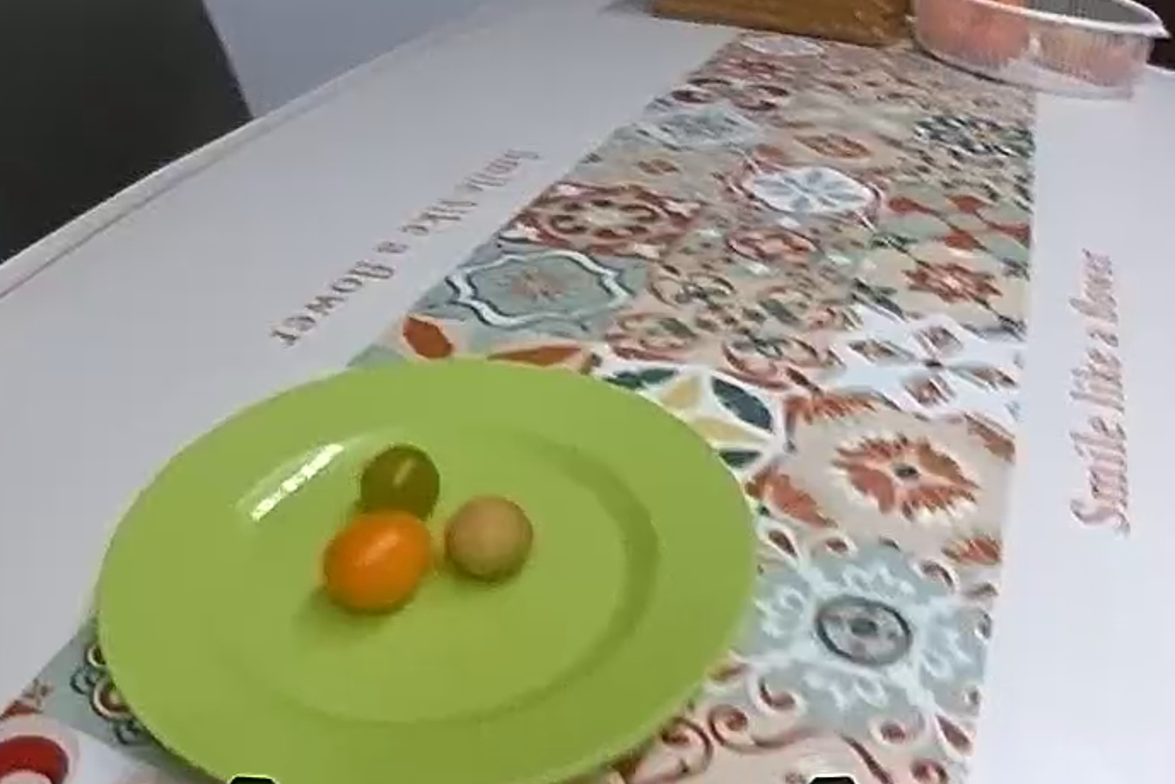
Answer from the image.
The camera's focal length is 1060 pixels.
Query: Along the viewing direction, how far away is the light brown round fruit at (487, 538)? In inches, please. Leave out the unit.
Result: 13.4
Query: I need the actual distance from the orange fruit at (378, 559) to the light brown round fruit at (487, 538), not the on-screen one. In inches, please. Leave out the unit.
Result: 1.4
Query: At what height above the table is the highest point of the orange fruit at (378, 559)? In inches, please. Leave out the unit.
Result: 1.3
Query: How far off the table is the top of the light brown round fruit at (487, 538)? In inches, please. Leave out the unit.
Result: 1.1
